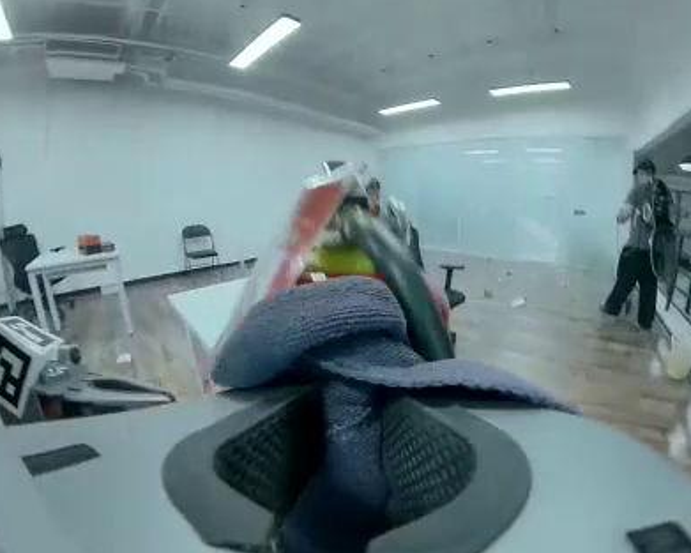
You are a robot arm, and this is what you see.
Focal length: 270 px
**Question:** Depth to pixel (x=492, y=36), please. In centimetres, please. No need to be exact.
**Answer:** 279 cm

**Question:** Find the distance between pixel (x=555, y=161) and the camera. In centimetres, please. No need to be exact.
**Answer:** 363 cm

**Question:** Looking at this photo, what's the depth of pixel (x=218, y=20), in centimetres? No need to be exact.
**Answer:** 240 cm

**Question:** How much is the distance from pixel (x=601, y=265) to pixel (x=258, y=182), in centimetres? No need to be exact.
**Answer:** 610 cm

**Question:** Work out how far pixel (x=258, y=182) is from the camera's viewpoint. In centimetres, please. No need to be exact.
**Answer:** 440 cm

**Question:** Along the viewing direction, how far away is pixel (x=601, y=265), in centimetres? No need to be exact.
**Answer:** 344 cm

